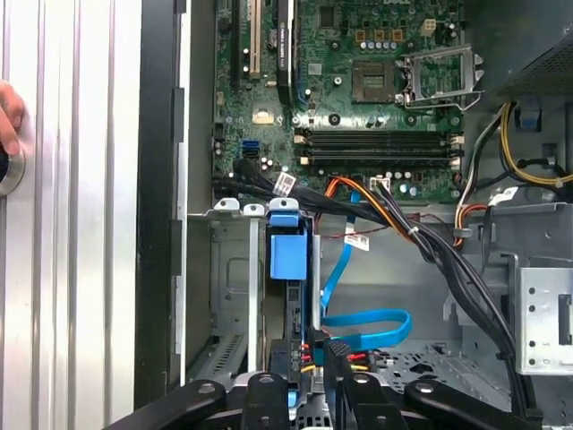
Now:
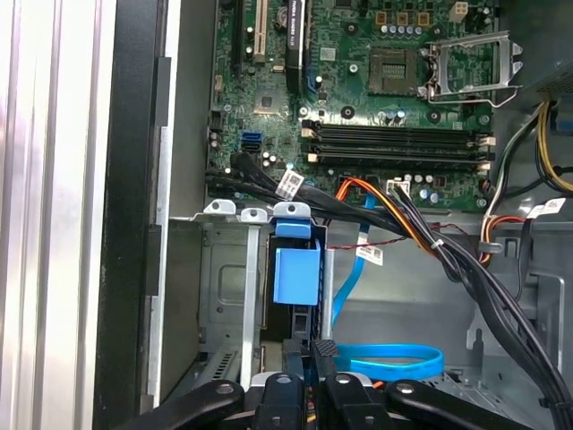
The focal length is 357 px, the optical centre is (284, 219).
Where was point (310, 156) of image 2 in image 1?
[302, 159]
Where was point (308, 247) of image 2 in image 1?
[297, 233]
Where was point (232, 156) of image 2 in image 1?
[234, 162]
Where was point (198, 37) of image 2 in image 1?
[201, 61]
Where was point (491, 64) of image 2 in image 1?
[459, 72]
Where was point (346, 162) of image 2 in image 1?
[334, 163]
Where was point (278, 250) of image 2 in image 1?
[273, 236]
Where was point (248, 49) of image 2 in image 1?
[245, 68]
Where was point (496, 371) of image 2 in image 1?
[472, 341]
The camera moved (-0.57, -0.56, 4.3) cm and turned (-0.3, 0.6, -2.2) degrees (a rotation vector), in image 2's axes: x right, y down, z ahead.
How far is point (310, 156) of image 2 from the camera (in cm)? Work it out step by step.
Match in image 1: (302, 159)
Lens distortion: small
With the camera's turn undone = (302, 159) rotated by (0.3, -0.6, 2.2) degrees = (301, 158)
Disparity in x = 301 - 310 = -9 px, too small to triangulate
Estimated depth ≈ 28.9 cm
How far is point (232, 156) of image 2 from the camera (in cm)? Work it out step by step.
Match in image 1: (234, 162)
Lens distortion: small
With the camera's turn undone = (234, 162) rotated by (0.3, -0.6, 2.2) degrees = (232, 158)
Disparity in y = 158 - 156 = 2 px, too small to triangulate
Estimated depth ≈ 28.0 cm
